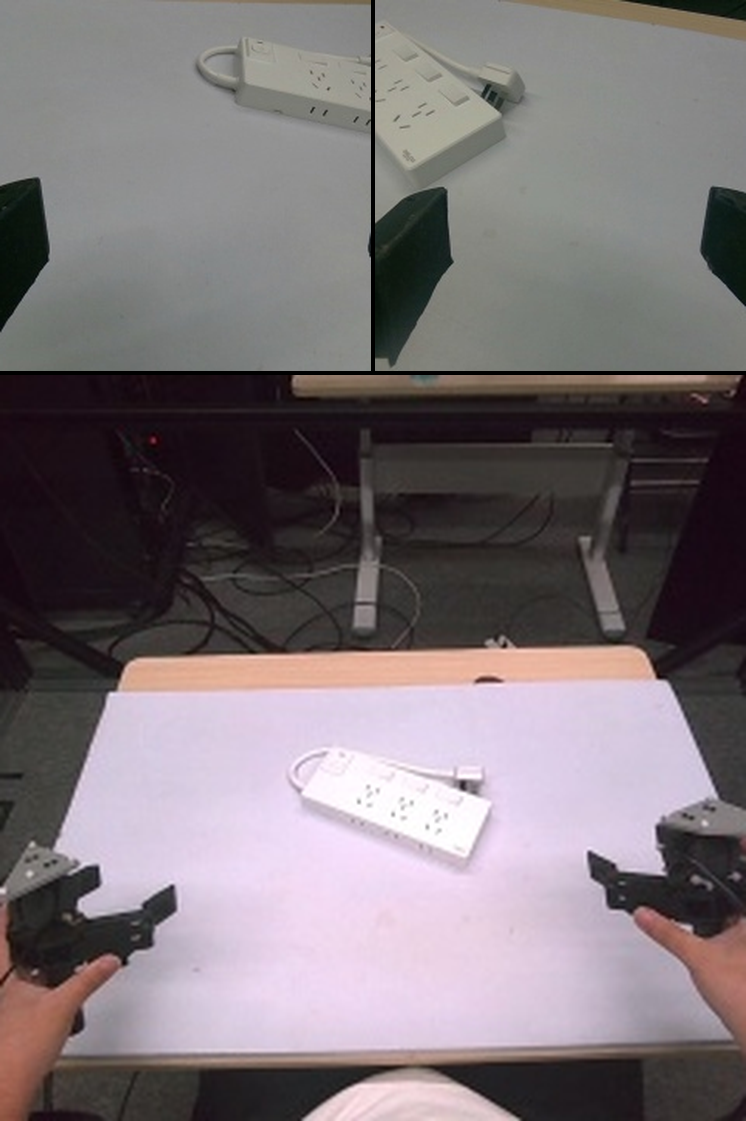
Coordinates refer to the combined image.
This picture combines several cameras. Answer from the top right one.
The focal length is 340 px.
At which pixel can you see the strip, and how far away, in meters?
[406,96], 0.283 meters

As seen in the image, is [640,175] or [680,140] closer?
[640,175]

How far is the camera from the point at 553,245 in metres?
0.231

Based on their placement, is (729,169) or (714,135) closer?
(729,169)

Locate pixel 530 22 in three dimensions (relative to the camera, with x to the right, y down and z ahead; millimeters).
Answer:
(-37, -200, 410)

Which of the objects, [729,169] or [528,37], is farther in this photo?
[528,37]

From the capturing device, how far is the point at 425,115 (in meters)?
0.269

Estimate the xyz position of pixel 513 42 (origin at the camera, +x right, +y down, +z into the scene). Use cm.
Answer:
(-5.4, -16.4, 38.3)

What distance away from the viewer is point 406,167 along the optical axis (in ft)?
0.781

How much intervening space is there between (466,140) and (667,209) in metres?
0.161

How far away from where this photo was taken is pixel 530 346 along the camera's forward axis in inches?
7.53

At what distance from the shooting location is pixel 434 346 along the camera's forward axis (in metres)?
0.189

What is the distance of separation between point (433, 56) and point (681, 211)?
28.8 cm

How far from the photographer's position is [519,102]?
0.319 m

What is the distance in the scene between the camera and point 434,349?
18.8cm

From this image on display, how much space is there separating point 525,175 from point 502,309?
0.106 metres

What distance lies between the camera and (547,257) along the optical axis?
0.738 ft

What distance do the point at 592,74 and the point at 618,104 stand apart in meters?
0.051
